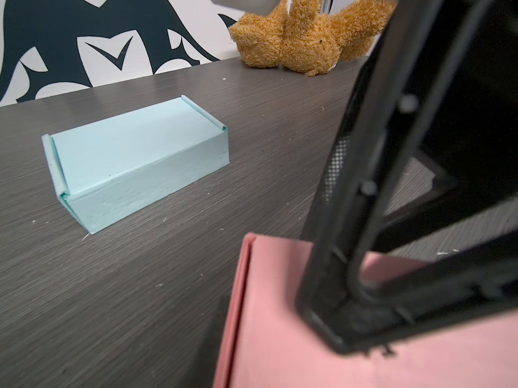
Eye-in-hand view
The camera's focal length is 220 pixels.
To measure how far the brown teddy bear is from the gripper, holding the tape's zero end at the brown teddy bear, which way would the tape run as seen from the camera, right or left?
left
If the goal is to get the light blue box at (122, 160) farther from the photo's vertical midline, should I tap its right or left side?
right
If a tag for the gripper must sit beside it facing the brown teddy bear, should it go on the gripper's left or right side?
right
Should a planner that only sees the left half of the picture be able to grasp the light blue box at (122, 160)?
yes
